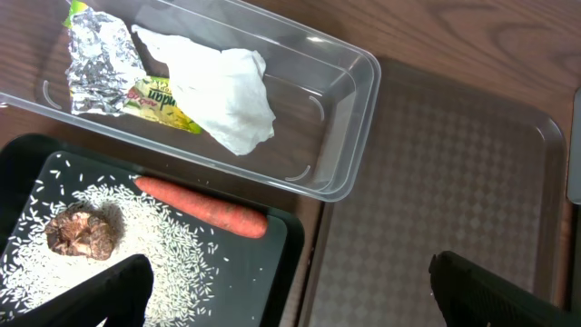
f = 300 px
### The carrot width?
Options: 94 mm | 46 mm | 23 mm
23 mm

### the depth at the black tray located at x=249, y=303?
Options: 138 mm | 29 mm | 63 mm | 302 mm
302 mm

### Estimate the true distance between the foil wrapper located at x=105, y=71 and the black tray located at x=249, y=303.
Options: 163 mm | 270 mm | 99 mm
270 mm

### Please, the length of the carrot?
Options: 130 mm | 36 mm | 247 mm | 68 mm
130 mm

